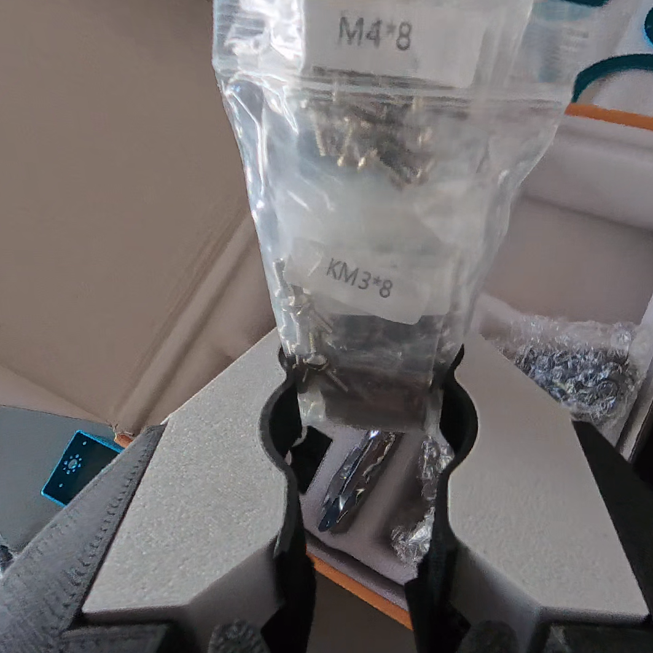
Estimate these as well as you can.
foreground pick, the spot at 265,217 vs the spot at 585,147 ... spot at 265,217
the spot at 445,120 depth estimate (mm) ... 82
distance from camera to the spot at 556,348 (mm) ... 274
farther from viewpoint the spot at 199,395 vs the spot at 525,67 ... spot at 199,395
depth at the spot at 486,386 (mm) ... 99
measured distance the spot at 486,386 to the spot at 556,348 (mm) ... 203
